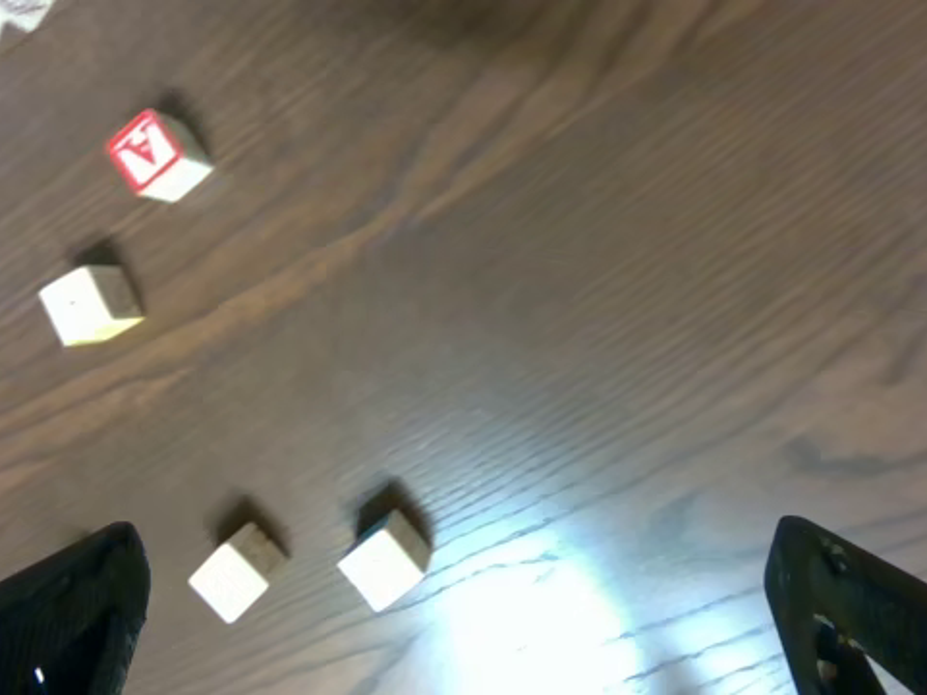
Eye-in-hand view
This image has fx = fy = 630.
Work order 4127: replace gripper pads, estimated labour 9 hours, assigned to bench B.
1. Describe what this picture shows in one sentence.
Several small cubes, one with red markings, sit on a dark brown wood-grain surface, with two black gripper fingers at the lower edges and a bright glare near the bottom.
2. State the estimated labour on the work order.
9 hours
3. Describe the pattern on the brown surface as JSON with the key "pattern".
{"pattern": "wood grain"}
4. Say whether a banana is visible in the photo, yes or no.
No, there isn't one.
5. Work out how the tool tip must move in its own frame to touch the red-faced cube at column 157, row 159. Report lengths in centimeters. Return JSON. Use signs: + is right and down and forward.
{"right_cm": -13.7, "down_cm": -2.9, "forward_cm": 23.1}
